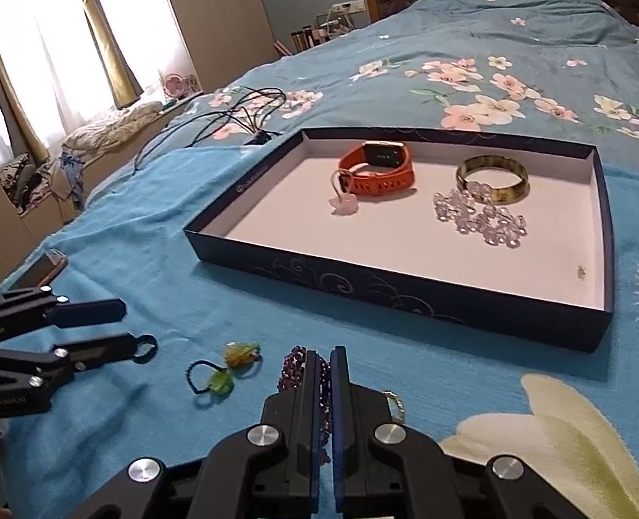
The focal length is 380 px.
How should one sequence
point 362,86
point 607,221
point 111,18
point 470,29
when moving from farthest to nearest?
point 111,18 > point 470,29 > point 362,86 > point 607,221

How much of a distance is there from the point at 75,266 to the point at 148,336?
0.207 m

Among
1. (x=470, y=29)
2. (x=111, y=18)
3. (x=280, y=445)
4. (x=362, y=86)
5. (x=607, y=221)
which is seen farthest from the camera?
(x=111, y=18)

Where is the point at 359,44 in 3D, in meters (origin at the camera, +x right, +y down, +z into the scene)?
(0.154, -0.837, 1.298)

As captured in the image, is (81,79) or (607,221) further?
(81,79)

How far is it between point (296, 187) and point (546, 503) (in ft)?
1.100

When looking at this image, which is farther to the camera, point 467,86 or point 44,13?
point 44,13

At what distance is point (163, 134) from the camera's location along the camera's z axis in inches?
41.08

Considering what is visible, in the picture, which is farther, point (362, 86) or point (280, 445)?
point (362, 86)

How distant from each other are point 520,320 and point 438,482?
13.4 cm

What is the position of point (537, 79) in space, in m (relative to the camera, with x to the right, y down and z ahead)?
(0.493, -0.413, 0.688)

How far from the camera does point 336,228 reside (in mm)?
292

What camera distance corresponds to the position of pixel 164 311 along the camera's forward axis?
10.64 inches

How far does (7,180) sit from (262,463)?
7.343 feet

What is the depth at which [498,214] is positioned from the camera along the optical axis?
0.840 feet

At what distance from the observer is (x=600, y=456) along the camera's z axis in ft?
0.382

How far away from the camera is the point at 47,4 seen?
60.72 inches

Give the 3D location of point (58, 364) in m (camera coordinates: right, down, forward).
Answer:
(-0.144, 0.057, 0.167)

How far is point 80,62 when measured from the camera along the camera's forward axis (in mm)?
1905

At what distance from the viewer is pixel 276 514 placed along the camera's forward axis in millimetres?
66

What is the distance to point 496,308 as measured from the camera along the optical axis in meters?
0.174

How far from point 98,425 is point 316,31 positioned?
266.9 centimetres

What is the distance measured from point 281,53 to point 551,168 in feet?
9.754
